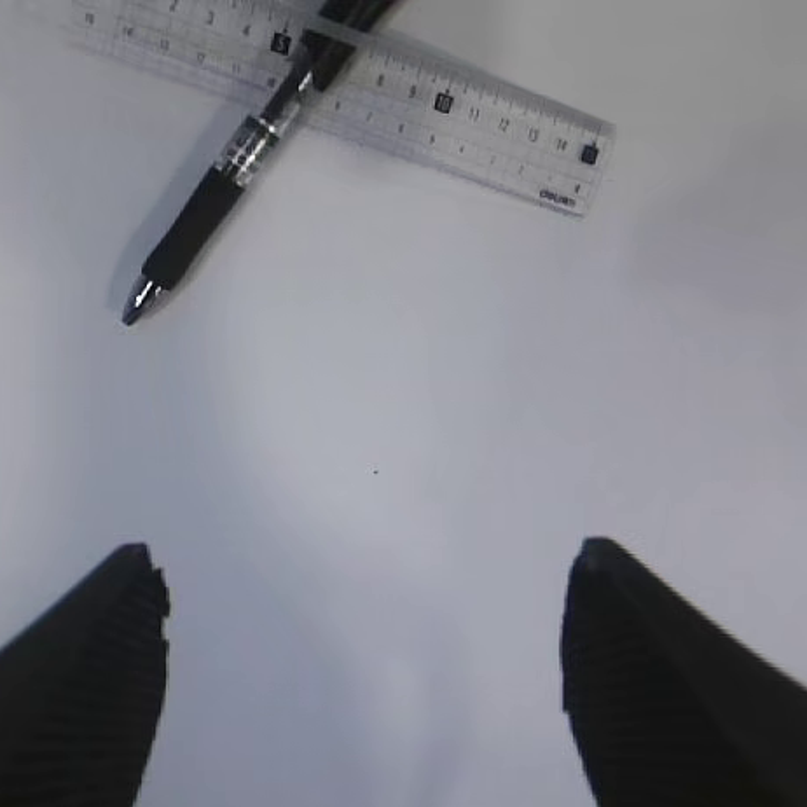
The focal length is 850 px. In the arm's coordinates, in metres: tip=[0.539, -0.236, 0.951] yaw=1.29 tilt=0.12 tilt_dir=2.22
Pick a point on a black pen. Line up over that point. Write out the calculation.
Black pen: pixel (320, 56)
Where the gripper would land: (315, 303)
Gap right in the picture ≈ 0.003 m
Gap up in the picture ≈ 0.073 m
Picture right, in the arm's axes = (cos(yaw), sin(yaw)) = (cos(1.29), sin(1.29)) = (0.277, 0.961)
Picture up, in the arm's axes = (-sin(yaw), cos(yaw)) = (-0.961, 0.277)
Move = gap right × picture right + gap up × picture up = 0.003 × (0.277, 0.961) + 0.073 × (-0.961, 0.277) = (-0.069, 0.023) m
New position = tip + move = (0.539, -0.236) + (-0.069, 0.023) = (0.470, -0.213) m
Distance to move = √((-0.069)² + 0.023²) = 0.073 m
Already lined up (within 0.02 m)? 0.073 ≥ 0.02, so no
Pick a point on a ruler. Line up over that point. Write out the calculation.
Ruler: pixel (406, 100)
Where the gripper would land: (315, 303)
Gap right in the picture ≈ 0.028 m
Gap up in the picture ≈ 0.061 m
Picture right, in the arm's axes = (cos(yaw), sin(yaw)) = (cos(1.29), sin(1.29)) = (0.277, 0.961)
Picture up, in the arm's axes = (-sin(yaw), cos(yaw)) = (-0.961, 0.277)
Move = gap right × picture right + gap up × picture up = 0.028 × (0.277, 0.961) + 0.061 × (-0.961, 0.277) = (-0.051, 0.044) m
New position = tip + move = (0.539, -0.236) + (-0.051, 0.044) = (0.488, -0.192) m
Distance to move = √((-0.051)² + 0.044²) = 0.067 m
Already lined up (within 0.02 m)? 0.067 ≥ 0.02, so no
